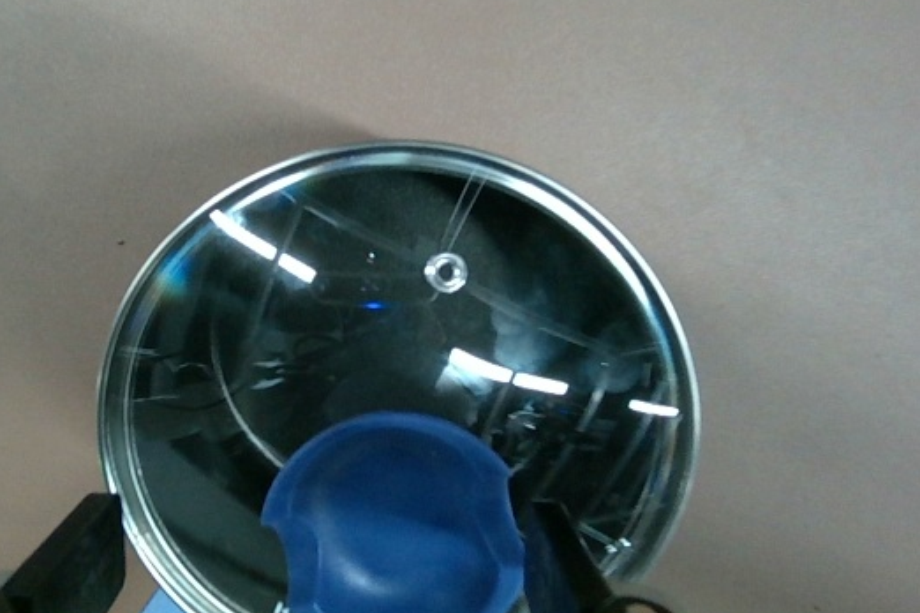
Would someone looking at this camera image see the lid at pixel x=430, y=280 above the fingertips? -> yes
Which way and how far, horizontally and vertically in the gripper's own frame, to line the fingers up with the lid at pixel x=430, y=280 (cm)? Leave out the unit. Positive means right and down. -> [3.2, -5.5]
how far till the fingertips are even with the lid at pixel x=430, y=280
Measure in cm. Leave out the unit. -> 8.4
